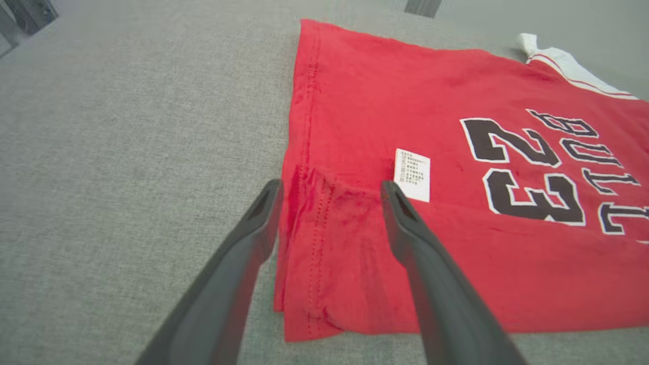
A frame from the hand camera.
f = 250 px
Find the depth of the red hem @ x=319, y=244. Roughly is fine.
139 mm.
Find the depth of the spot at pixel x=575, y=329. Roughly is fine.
143 mm.
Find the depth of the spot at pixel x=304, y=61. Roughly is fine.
211 mm.
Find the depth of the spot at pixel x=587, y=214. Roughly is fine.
176 mm.
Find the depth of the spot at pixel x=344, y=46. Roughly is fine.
237 mm.
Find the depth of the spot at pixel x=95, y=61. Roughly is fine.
199 mm.
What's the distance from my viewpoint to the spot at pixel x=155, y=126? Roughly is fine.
168 mm.
